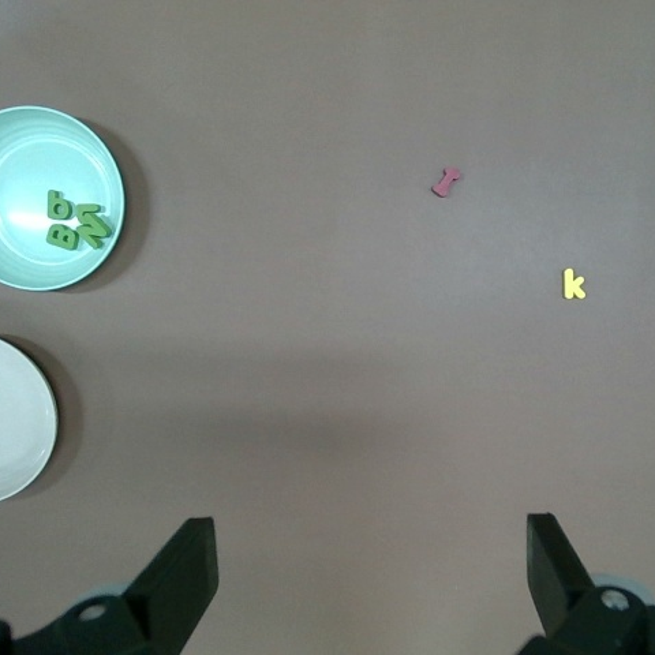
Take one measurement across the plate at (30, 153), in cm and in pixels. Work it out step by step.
Actual size ≈ 19.6 cm
Opposite edges: (47, 108), (47, 289)
Apparent size = 289 - 108 = 181 px
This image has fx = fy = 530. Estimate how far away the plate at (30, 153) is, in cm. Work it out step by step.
Distance from the camera = focal length · actual size / apparent size = 530 · 19.6 / 181 = 57.4 cm
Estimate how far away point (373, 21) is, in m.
0.575
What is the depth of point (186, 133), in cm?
58.8
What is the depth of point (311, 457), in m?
0.613
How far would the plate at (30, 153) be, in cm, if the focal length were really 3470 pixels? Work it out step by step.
Distance from the camera = focal length · actual size / apparent size = 3470 · 19.6 / 181 = 375.8 cm
